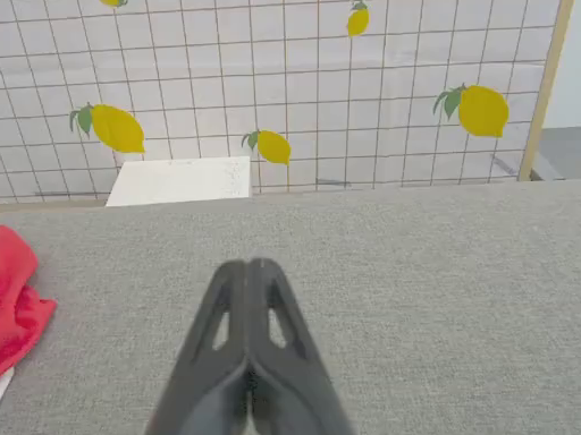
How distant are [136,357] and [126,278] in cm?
7.2

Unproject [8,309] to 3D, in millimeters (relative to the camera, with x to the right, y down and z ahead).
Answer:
(-144, 47, 266)

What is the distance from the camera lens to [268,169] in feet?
3.116

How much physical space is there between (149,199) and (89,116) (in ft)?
0.597

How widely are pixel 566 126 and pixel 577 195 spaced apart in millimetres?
815

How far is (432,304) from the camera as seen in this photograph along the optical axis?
0.312 m

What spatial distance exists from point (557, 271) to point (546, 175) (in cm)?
73.2

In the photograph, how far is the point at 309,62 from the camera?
0.851 metres

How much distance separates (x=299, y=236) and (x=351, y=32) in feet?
1.781

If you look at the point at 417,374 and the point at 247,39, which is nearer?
the point at 417,374

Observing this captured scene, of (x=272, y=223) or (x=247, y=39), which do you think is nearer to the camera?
(x=272, y=223)

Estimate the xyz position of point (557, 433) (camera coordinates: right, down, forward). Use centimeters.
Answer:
(11.3, 9.2, 24.2)

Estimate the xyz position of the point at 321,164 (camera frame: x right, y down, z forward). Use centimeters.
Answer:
(5.1, -9.1, 95.1)

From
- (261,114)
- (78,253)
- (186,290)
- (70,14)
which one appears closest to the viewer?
(186,290)

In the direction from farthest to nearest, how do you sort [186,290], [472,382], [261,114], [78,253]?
[261,114] > [78,253] > [186,290] > [472,382]

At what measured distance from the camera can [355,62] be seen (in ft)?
2.808

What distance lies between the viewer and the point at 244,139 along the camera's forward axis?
3.001 feet

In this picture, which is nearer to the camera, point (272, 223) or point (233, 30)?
point (272, 223)

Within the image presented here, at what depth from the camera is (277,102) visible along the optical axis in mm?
882

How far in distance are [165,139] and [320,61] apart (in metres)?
0.278

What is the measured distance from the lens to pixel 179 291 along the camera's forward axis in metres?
0.324

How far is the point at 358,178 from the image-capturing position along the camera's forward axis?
965 mm

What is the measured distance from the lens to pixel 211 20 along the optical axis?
0.805 meters
